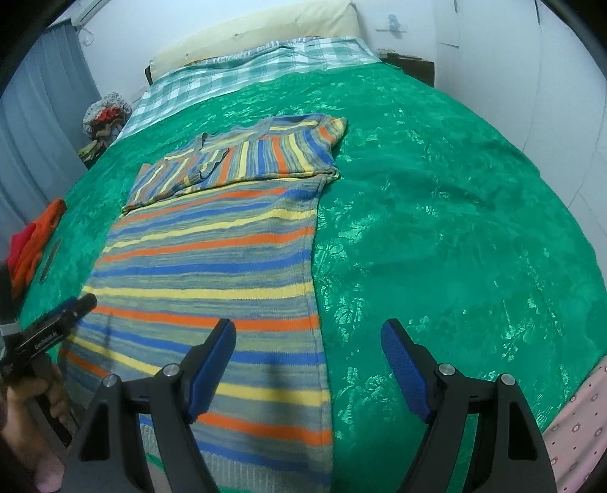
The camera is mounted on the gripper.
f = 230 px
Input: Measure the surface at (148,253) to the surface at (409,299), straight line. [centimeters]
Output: 28.5 cm
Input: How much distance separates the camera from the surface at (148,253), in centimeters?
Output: 24.0 cm
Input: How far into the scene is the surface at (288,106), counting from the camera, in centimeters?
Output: 44.8 cm
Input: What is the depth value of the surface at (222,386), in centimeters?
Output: 14.1 cm
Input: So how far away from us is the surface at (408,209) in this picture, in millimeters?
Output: 206 mm
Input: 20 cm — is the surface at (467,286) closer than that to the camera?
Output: yes
